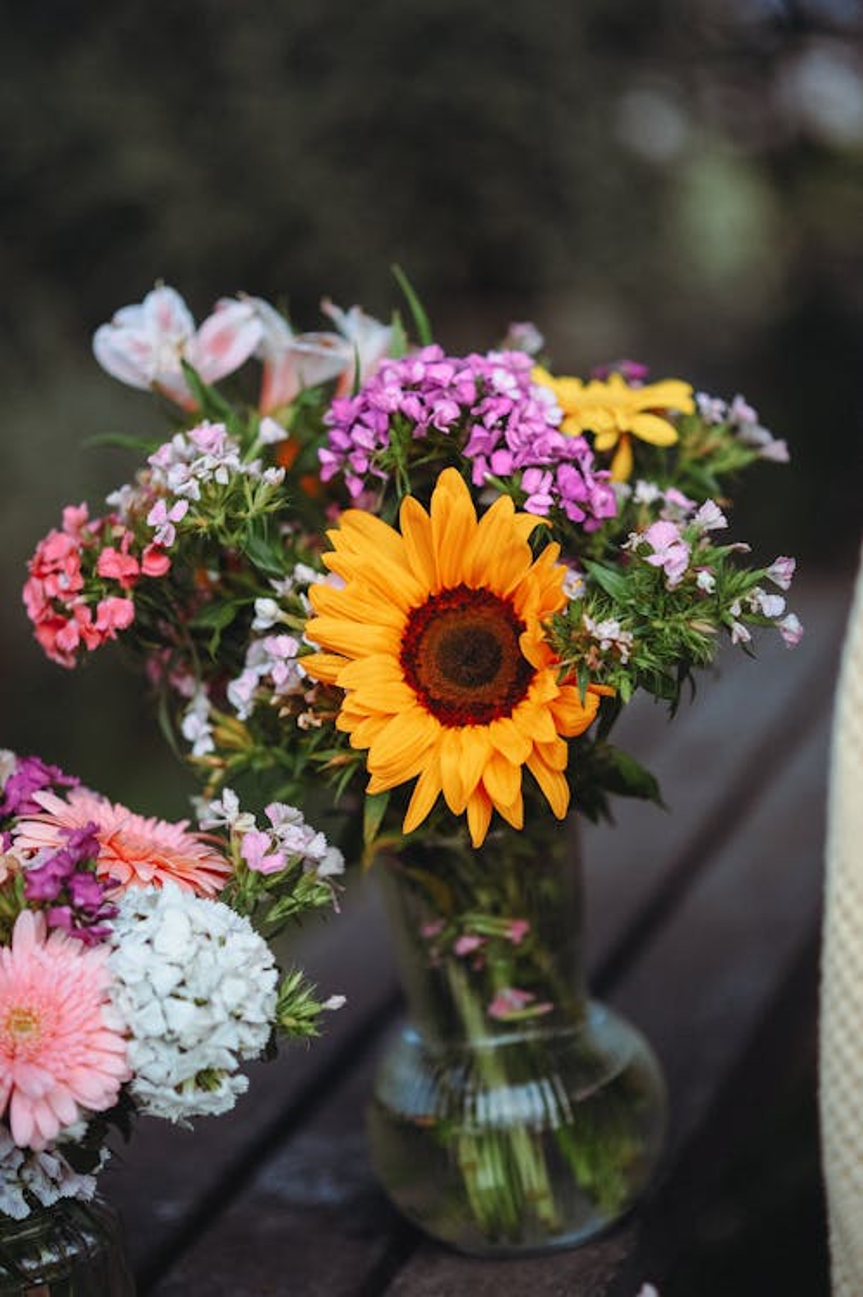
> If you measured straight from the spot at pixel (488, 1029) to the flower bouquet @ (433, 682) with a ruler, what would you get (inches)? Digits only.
6.8
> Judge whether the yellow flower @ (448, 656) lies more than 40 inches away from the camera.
No
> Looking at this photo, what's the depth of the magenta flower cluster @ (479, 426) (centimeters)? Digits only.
83.7
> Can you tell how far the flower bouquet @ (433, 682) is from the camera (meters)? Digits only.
0.826
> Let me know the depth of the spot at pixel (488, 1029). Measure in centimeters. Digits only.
93.1
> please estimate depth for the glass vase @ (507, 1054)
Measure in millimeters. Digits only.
931
